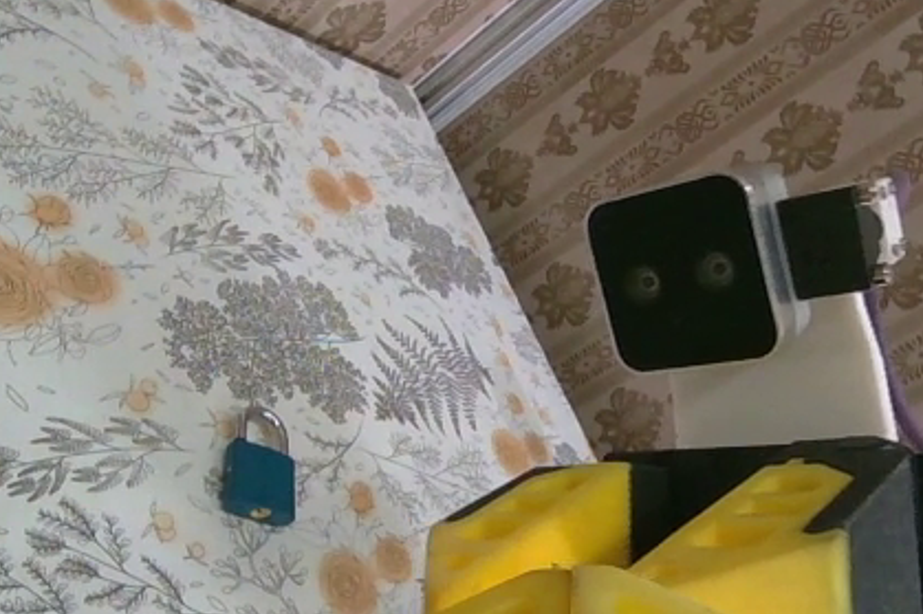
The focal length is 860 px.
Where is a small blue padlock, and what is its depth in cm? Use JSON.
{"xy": [261, 478], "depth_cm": 42.4}
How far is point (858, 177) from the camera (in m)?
0.73
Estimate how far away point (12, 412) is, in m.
0.35
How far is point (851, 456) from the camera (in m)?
0.16
